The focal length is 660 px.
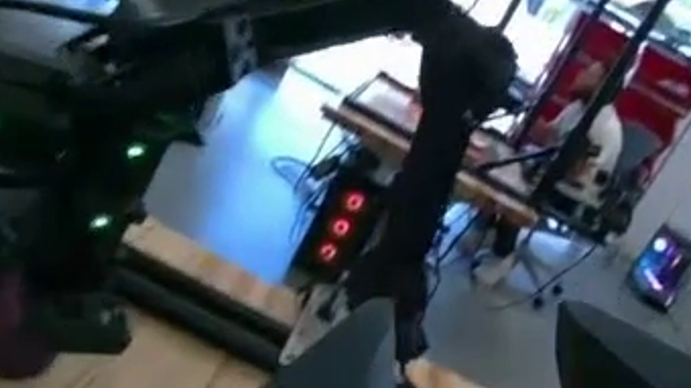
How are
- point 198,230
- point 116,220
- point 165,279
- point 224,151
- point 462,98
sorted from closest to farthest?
point 116,220 < point 462,98 < point 165,279 < point 198,230 < point 224,151

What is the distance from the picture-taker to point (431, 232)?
2.062 feet

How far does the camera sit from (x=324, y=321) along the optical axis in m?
0.796

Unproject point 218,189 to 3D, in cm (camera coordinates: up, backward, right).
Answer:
(1.6, -310.7, -56.9)

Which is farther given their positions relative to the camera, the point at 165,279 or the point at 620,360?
the point at 165,279

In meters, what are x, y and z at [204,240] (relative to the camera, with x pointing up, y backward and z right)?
(-0.184, -2.636, -0.538)

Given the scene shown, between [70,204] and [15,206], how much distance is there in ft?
0.108

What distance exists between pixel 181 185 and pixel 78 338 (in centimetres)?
258.3

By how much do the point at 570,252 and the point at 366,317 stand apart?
472.5 centimetres

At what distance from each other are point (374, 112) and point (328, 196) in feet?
1.708

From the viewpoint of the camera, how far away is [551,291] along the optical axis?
3815 millimetres

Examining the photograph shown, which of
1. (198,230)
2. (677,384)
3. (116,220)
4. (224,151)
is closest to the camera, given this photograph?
(677,384)

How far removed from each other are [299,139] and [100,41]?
385.6cm

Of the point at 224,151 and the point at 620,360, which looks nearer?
the point at 620,360

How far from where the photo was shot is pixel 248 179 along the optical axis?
336.7cm

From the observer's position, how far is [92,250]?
1.521 ft

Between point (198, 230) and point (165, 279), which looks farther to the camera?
point (198, 230)

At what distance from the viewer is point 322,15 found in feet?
1.524

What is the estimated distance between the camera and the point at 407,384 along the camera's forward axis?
74.8 centimetres

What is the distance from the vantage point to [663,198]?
4535 mm

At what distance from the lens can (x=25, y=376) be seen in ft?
1.832

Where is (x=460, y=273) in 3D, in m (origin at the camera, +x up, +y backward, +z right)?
(-0.420, -3.431, 0.613)

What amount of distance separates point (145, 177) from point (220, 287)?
37.2cm
